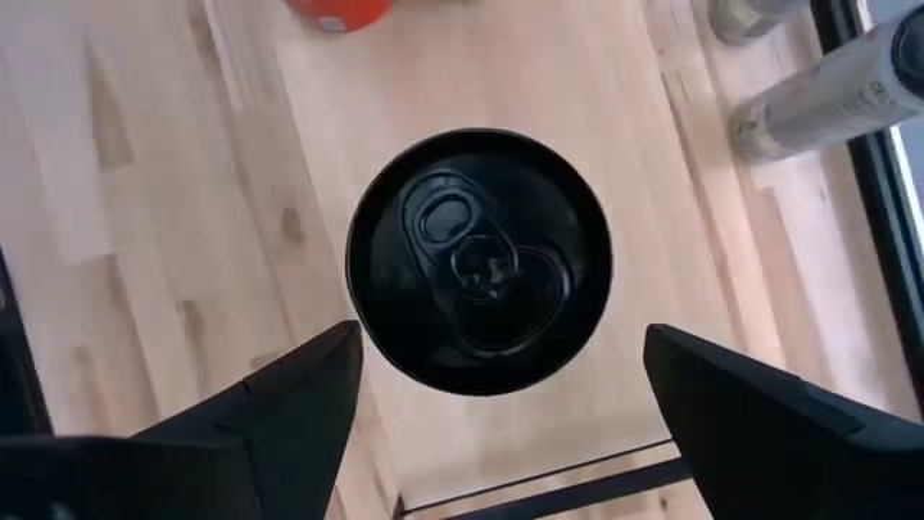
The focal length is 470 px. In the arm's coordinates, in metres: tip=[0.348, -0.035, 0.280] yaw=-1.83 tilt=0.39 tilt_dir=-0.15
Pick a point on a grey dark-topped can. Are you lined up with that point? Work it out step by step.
Grey dark-topped can: at (732, 28)
Where the gripper would land: (516, 341)
Gap right in the picture: about 0.187 m
Gap up in the picture: about 0.214 m
Picture right, in the arm's axes = (cos(yaw), sin(yaw)) = (cos(-1.83), sin(-1.83)) = (-0.256, -0.967)
Picture up, in the arm's axes = (-sin(yaw), cos(yaw)) = (0.967, -0.256)
Move = gap right * picture right + gap up * picture up = 0.187 * (-0.256, -0.967) + 0.214 * (0.967, -0.256) = (0.159, -0.236) m
New position = tip + move = (0.348, -0.035) + (0.159, -0.236) = (0.507, -0.271) m
Distance to move = sqrt(0.159^2 + (-0.236)^2) = 0.285 m
Lined up (within 0.02 m)? 0.285 >= 0.02, so no
